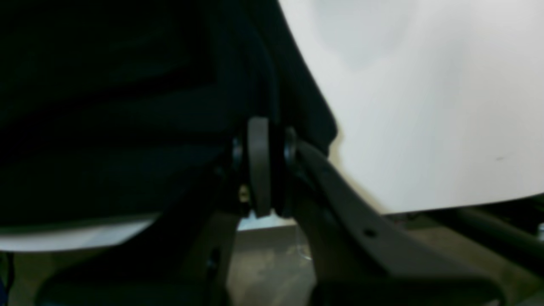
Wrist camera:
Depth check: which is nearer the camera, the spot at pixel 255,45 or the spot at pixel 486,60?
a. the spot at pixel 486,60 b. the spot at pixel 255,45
b.
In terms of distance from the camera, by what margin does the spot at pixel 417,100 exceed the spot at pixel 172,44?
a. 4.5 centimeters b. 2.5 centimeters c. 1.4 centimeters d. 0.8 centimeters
b.
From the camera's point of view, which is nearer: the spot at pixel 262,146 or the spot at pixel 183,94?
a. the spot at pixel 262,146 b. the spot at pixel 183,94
a.
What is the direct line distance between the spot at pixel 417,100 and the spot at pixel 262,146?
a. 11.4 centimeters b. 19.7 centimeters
a.
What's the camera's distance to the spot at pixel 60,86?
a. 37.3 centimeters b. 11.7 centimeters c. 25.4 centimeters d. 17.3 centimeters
b.
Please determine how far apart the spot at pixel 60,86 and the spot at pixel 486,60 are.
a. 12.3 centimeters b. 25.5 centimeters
b.
